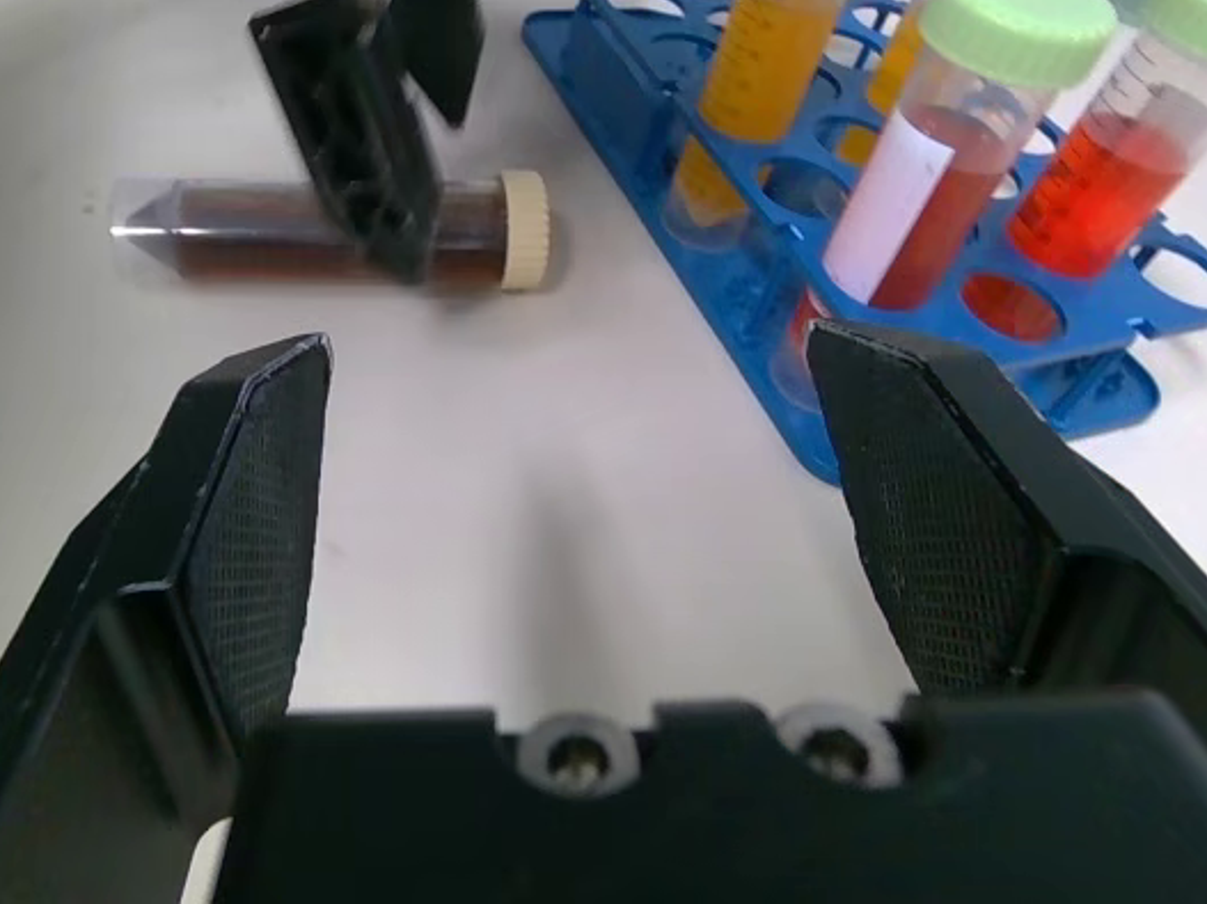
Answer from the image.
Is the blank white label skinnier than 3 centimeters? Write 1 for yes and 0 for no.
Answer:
1
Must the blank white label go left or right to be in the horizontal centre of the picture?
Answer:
Left
